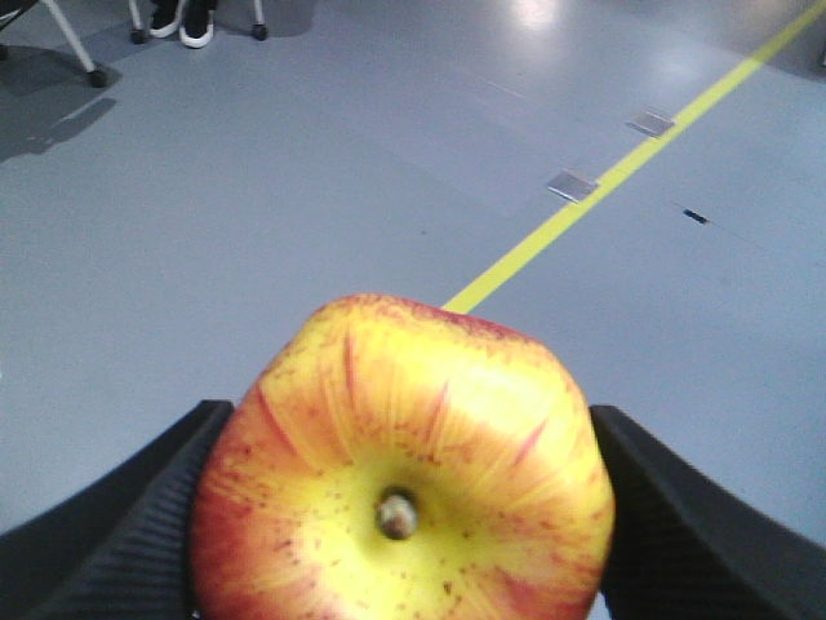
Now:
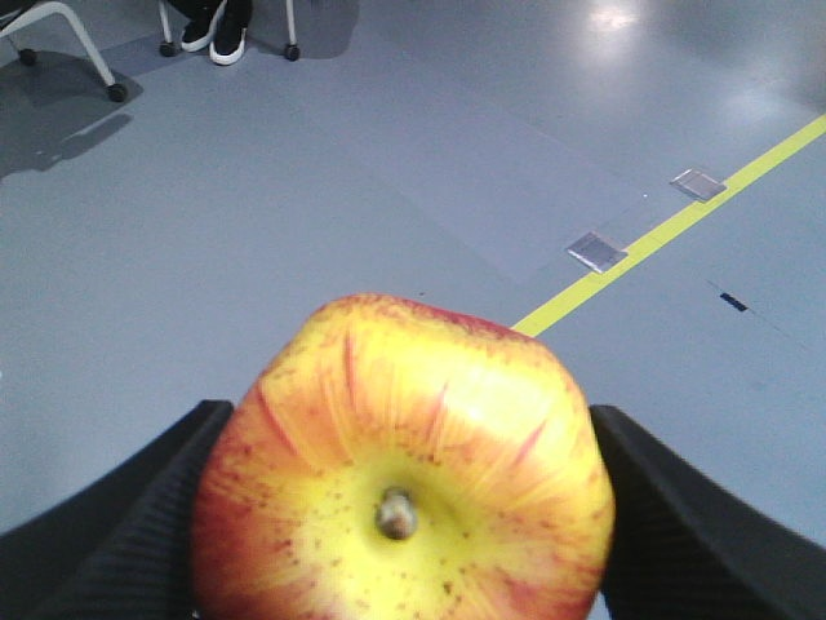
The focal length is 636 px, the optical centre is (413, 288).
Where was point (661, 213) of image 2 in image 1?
[622, 149]
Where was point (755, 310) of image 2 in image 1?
[715, 222]
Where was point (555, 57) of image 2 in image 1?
[507, 23]
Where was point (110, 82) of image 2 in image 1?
[90, 68]
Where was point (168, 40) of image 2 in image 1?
[138, 27]
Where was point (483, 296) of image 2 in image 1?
[478, 230]
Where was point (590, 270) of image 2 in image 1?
[569, 201]
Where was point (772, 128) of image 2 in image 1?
[707, 72]
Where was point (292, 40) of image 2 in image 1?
[259, 20]
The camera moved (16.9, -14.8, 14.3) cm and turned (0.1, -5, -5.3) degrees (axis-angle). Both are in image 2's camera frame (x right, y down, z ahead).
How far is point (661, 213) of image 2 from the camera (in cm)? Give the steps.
Same point in image 1: (622, 149)
Lens distortion: small
Corrected for the turn = (622, 149) rotated by (-0.1, 5, 5.3) degrees = (698, 169)
Shift in y = 169 − 213 = -44 px
Pixels from centre = 169 − 288 = -119 px
Depth = (focal length × move down − pixels from centre × move ahead) ÷ shift = (636 × (-14.8) − (-119) × 14.3) ÷ (-44) = (-9412.8 − (-1701.7)) ÷ (-44) = -7711.1 ÷ (-44) = 175.3 cm
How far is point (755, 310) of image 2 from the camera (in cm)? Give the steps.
Same point in image 1: (715, 222)
Lens distortion: small
Corrected for the turn = (715, 222) rotated by (-0.1, 5, 5.3) degrees = (791, 252)
Shift in y = 252 − 310 = -58 px
Pixels from centre = 252 − 288 = -36 px
Depth = (focal length × move down − pixels from centre × move ahead) ÷ shift = (636 × (-14.8) − (-36) × 14.3) ÷ (-58) = (-9412.8 − (-514.8)) ÷ (-58) = -8898 ÷ (-58) = 153.4 cm
